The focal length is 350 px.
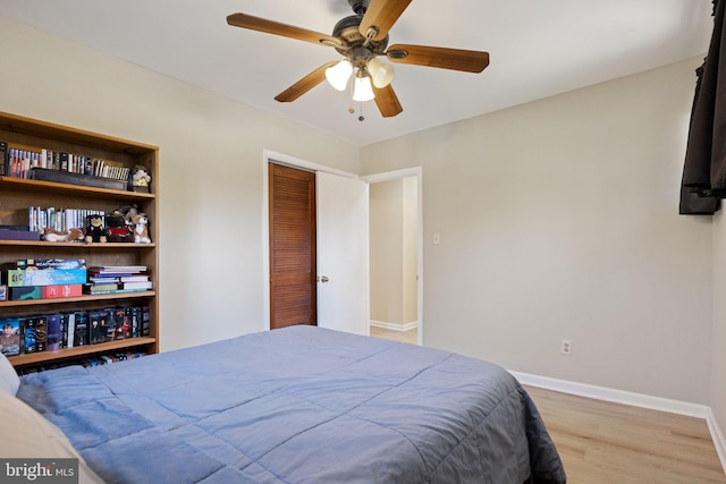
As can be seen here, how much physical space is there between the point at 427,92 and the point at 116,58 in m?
2.28

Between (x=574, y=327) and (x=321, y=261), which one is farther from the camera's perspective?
(x=321, y=261)

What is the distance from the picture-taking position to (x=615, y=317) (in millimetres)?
2717

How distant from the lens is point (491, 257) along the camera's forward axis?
3332 mm

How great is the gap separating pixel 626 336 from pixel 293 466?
2.86 meters

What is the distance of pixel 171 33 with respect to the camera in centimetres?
214

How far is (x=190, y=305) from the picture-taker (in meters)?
2.73

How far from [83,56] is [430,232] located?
3148 mm

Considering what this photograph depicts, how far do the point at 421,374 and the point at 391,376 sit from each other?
0.42 feet

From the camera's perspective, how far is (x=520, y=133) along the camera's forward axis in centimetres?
319

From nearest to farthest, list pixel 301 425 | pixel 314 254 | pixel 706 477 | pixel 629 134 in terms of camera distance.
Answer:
1. pixel 301 425
2. pixel 706 477
3. pixel 629 134
4. pixel 314 254

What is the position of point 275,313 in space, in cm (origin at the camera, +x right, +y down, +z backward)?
(-88, 72, -350)

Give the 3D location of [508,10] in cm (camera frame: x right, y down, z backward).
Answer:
(81, -128, -193)

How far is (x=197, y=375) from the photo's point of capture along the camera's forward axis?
1.43 meters

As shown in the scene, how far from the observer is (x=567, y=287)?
292 cm

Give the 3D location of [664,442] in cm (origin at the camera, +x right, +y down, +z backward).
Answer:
(183, 122, -212)

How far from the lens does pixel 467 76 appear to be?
8.66 ft

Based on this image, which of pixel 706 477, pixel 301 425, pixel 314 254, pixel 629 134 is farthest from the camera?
pixel 314 254

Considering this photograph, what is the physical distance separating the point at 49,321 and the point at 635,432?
3618 mm

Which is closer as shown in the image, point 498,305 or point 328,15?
point 328,15

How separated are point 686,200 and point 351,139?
10.2ft

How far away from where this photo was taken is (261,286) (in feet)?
10.6

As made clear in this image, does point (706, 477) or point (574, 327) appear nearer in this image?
point (706, 477)
